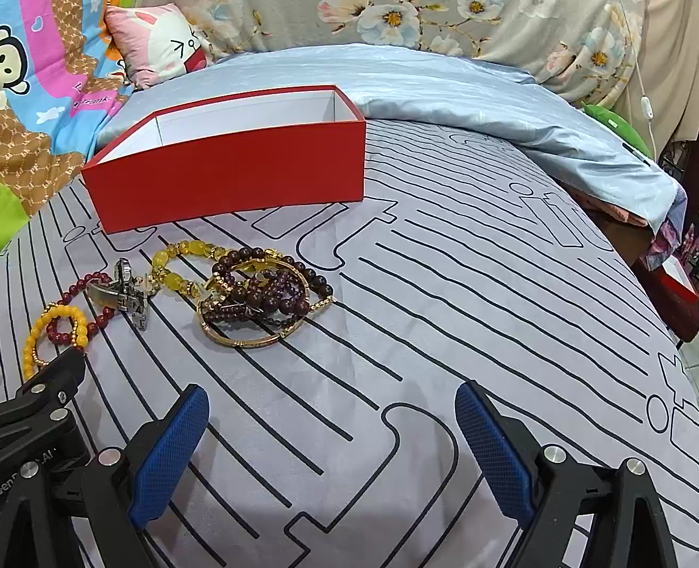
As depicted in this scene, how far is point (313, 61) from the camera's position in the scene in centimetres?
79.1

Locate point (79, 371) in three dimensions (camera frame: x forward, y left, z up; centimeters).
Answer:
(11.6, 13.2, -4.1)

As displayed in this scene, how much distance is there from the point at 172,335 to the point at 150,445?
101 mm

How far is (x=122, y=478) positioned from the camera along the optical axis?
5.5 cm

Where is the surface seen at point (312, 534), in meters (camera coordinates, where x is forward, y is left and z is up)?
(0.093, 0.012, -0.091)

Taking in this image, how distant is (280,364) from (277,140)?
0.153 m

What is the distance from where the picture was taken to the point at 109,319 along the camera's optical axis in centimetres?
16.4

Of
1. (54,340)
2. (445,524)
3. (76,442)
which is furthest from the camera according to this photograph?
(54,340)

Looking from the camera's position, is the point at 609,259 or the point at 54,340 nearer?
the point at 54,340

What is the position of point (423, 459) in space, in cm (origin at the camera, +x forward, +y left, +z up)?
(11.6, -3.1, -7.0)

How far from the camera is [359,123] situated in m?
0.212

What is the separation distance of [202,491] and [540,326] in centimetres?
18.9

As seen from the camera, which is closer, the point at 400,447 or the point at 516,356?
the point at 400,447

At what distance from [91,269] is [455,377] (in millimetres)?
260

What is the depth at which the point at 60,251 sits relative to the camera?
0.211 metres

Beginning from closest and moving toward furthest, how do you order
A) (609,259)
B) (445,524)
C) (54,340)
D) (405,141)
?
1. (445,524)
2. (54,340)
3. (609,259)
4. (405,141)

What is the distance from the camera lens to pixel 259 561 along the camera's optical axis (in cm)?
8.3

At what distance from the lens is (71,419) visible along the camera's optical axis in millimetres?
71

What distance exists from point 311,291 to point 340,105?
0.230 m

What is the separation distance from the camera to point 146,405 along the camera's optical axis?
0.127 m

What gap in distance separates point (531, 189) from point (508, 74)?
993 millimetres

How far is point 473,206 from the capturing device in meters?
0.254

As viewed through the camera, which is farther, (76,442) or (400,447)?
(400,447)
